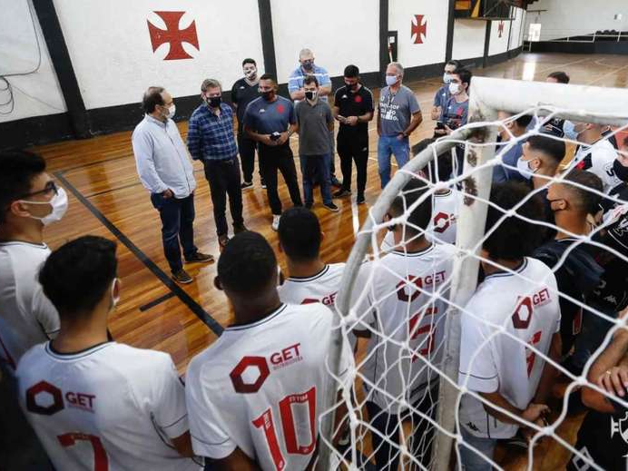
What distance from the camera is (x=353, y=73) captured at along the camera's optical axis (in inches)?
167

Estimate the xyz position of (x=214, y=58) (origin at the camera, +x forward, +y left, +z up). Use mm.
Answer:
(9023, 2307, 4128)

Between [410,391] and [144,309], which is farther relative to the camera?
[144,309]

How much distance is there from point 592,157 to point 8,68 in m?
8.67

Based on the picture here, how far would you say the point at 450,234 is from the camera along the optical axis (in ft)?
7.00

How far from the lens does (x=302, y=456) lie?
4.25ft

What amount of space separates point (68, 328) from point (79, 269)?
164 mm

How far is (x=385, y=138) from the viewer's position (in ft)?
14.1

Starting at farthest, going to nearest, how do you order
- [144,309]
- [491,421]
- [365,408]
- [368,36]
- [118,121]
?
[368,36] → [118,121] → [144,309] → [365,408] → [491,421]

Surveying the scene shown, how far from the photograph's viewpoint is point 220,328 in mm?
2869

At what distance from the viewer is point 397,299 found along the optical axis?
4.70 ft

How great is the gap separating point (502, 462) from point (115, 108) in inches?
345

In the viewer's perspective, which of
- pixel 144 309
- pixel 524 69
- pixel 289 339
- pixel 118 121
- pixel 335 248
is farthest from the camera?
pixel 524 69

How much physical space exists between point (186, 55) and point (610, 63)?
17.5 metres

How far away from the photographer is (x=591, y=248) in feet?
5.94

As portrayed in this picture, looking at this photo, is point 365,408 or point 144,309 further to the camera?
point 144,309

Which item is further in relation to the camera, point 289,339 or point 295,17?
point 295,17

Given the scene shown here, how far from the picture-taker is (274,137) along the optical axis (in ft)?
12.7

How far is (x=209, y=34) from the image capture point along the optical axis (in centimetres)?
881

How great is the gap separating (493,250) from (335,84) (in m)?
11.3

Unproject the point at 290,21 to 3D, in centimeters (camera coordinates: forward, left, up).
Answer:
(1000, 59, 557)

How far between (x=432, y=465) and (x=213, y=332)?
1.85 m

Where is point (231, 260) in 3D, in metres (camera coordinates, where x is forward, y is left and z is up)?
(1.11, 0.23, -0.07)
